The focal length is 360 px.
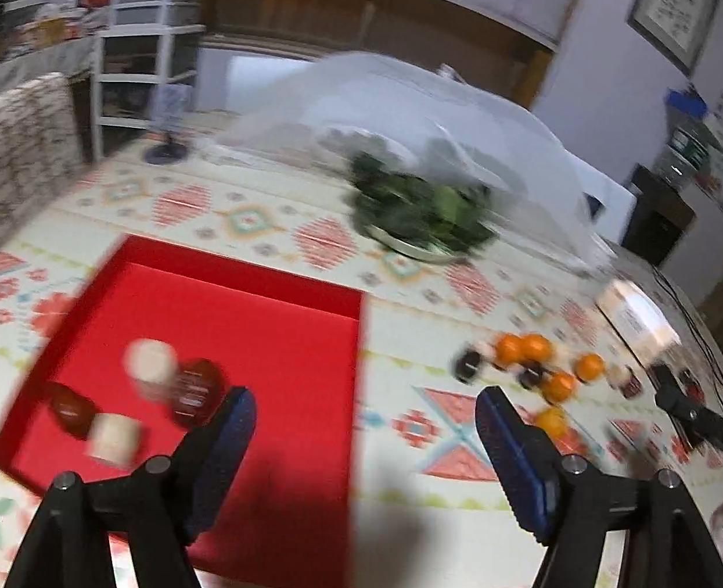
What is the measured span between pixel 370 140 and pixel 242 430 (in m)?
0.605

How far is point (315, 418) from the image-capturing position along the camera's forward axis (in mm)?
244

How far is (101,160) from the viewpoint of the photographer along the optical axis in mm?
414

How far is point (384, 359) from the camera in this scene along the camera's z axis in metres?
0.305

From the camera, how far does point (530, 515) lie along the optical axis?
6.3 centimetres

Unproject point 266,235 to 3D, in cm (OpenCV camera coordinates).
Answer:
(-10.6, -6.5, 38.5)

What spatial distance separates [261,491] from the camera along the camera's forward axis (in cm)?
19.4

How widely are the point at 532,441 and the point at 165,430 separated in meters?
0.221

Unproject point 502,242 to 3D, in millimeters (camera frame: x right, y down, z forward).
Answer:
(227, -83, 540)

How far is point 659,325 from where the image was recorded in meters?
0.395

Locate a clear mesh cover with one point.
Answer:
(416, 99)

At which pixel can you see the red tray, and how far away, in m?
(265, 274), 0.297 m

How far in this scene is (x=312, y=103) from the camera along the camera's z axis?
0.510m

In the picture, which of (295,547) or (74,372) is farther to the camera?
(74,372)

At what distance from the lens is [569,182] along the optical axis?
0.517 metres

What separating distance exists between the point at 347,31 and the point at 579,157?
3.956 feet

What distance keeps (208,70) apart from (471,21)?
1.168m

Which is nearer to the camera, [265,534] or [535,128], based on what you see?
[265,534]

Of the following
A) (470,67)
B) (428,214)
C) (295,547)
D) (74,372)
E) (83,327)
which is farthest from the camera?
(470,67)
